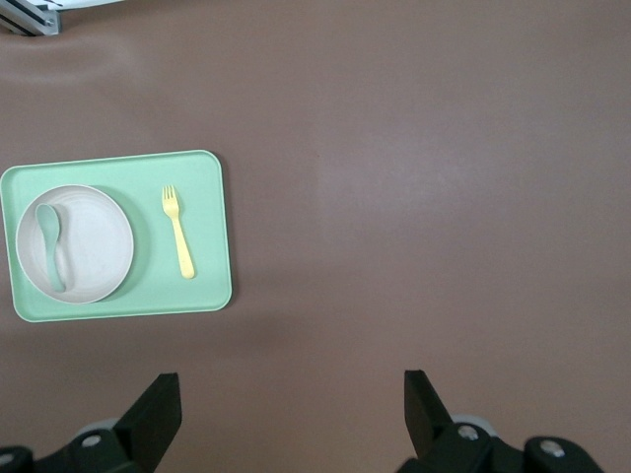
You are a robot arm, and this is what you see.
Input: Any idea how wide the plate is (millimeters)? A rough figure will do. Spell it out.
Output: One hundred eighty-eight millimetres.
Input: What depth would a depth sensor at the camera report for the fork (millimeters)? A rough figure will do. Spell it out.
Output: Six hundred thirty-one millimetres.
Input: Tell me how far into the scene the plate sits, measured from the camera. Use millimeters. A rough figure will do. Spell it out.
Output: Six hundred thirty-nine millimetres.
